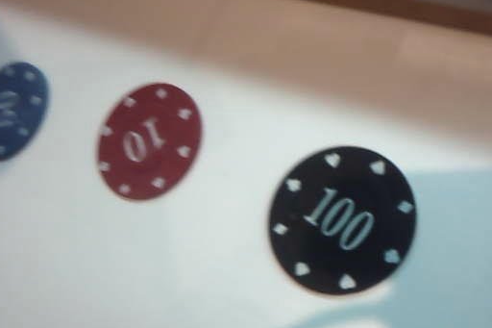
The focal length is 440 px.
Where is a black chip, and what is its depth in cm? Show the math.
Position in the image: (343, 215)
Endpoints: (269, 220), (415, 220)
Size in pixels = 415 - 269 = 146 px
Real size ~ 3.8 cm
Depth = focal length * real size / size in pixels = 440 * 3.8 / 146 = 11.5 cm
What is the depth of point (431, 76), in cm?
11.2
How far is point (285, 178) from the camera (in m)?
0.12
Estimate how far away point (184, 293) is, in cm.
12.4
